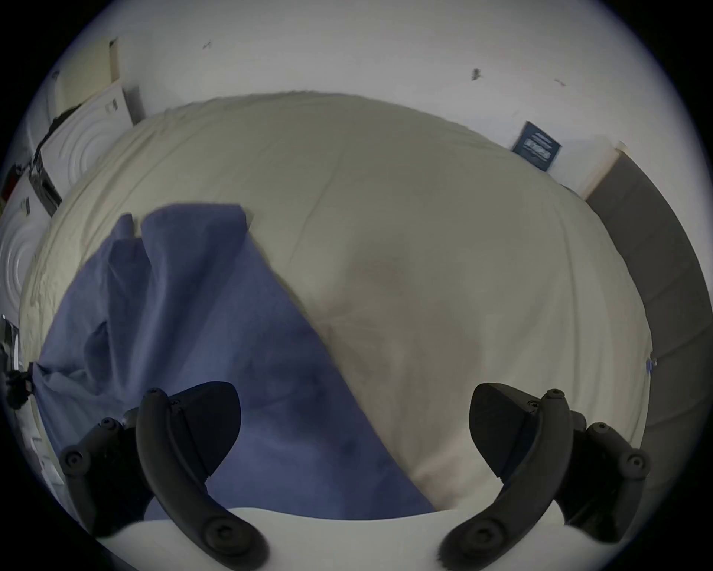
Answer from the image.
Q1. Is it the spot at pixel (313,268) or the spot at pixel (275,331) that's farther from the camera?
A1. spot at pixel (313,268)

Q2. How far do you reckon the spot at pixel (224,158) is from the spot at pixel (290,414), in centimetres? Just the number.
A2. 30.1

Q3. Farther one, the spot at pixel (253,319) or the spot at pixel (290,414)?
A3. spot at pixel (253,319)

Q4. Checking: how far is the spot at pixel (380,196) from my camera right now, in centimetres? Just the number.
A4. 19.6

